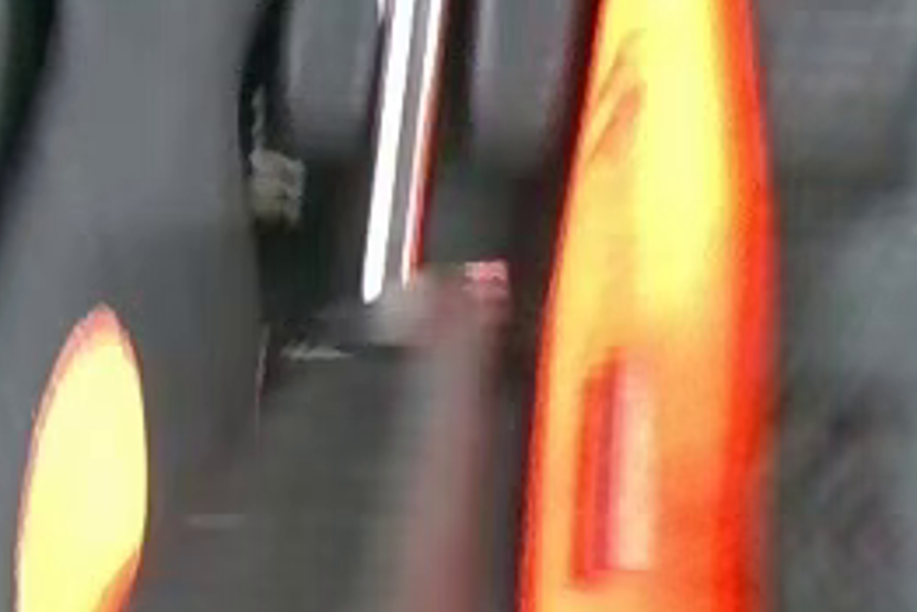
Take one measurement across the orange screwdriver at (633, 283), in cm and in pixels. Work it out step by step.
Physical size ~ 1.9 cm
Edge pixels: (555, 280), (772, 290)
Size in pixels = sqrt((772 - 555)**2 + (290 - 280)**2) = 217 px
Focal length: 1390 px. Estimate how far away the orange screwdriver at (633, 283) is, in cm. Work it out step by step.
Depth = focal length * physical size / size in pixels = 1390 * 1.9 / 217 = 12.2 cm
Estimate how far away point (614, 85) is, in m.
0.116
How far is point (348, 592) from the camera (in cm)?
6.5
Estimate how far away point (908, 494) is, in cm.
13.1
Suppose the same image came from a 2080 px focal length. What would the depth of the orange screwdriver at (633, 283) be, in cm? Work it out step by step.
Depth = focal length * physical size / size in pixels = 2080 * 1.9 / 217 = 18.2 cm
